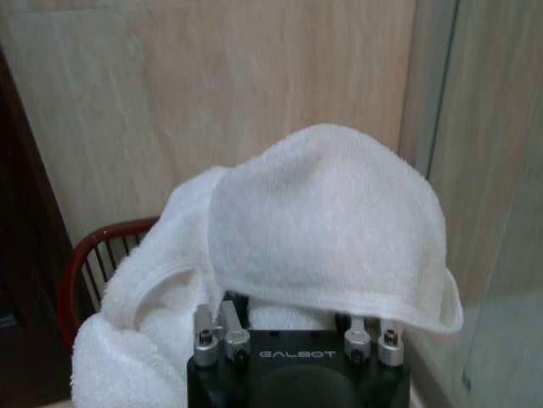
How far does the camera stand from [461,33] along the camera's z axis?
0.343 meters

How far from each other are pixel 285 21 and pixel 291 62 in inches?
1.49

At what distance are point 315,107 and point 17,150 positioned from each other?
1.225 ft

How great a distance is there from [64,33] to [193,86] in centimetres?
14.3

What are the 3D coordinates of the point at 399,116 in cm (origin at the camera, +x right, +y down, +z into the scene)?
(19.2, -10.5, 42.2)

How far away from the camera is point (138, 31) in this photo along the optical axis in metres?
0.321

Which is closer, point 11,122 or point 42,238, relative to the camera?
point 11,122

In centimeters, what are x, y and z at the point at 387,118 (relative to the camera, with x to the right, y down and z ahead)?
(17.3, -10.3, 42.1)

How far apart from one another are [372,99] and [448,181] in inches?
5.58

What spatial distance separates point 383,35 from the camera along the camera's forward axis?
1.245ft

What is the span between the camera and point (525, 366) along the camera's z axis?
30.8cm

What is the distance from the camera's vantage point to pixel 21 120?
0.320 meters

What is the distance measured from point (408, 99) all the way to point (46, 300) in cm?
57.4

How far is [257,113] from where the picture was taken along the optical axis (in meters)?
0.380

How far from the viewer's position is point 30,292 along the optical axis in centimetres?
39.5

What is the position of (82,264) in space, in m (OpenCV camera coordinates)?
(-0.251, 0.056, 0.355)

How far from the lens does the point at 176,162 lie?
38.1 centimetres

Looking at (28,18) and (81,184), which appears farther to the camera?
(81,184)

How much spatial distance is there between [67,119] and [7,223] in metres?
0.130

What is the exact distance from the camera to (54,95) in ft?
1.074

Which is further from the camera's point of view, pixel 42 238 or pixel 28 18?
pixel 42 238
